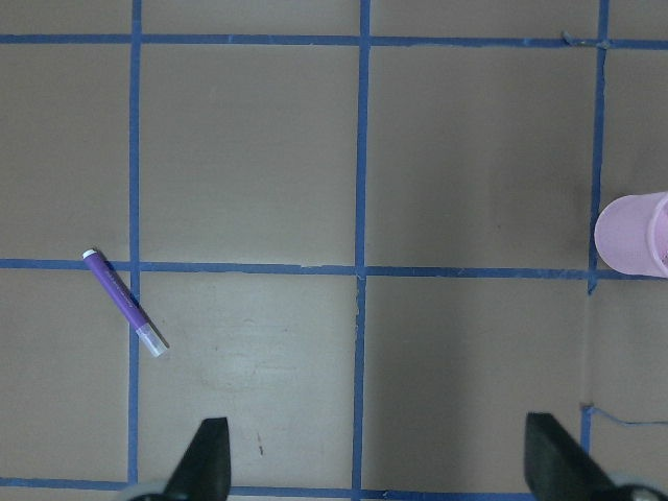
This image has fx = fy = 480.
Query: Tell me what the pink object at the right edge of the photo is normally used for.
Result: It looks like a cup, which is normally used for holding drinks.
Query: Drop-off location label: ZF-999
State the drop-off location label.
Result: The drop-off location label is ZF-999.
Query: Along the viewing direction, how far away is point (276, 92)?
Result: 510 millimetres.
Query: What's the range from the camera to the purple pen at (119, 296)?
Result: 515 millimetres.
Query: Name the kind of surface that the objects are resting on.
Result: A flat grey-brown surface with a blue tape grid
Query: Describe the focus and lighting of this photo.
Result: The photo is mostly sharp, with soft, fairly dim and even lighting.
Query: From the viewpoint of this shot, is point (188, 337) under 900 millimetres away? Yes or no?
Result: Yes.
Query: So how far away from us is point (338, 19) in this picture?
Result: 505 millimetres.
